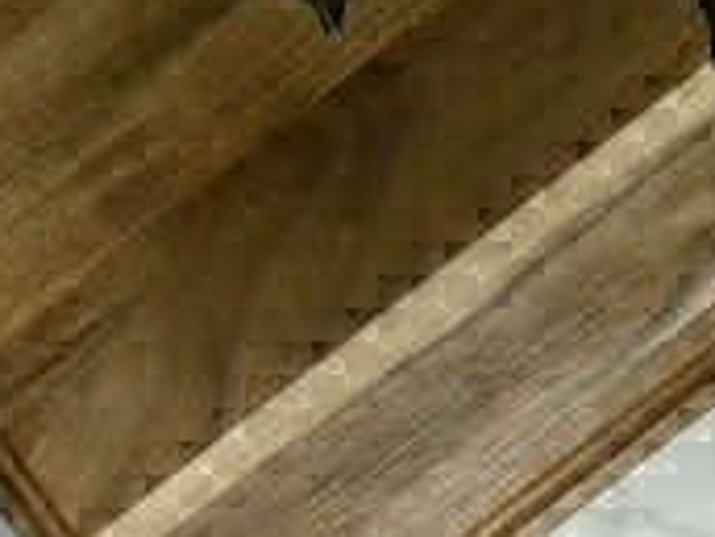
Operator: What distance separates the dark cutting board at (380, 339) from the camera (centimetres)? Tell me briefly.
Robot: It's about 43.4 centimetres away.
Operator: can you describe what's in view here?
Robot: a wooden cutting board fills most of the view, with brown strips, one pale stripe running diagonally and a groove near its edge. a bit of whitish surface shows at the bottom right, and small dark tips poke in at the top. the picture is blurry and blocky.
Operator: Camera distance of the point at (663, 330) (centimetres)? Tell me briefly.
Robot: It's about 43.4 centimetres away.
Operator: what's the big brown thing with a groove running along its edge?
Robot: a wooden cutting board
Operator: distance from the dark cutting board at (380, 339) to the point at (22, 197) (centimetres)? Tell me briefly.
Robot: approx 13.4 centimetres
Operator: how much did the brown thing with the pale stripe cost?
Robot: can't tell from a photo
Operator: In the actual world, the point at (596, 351) is how far from the point at (679, 468) (centimetres)? Tell me briefly.
Robot: Straight line: 4.9 centimetres.
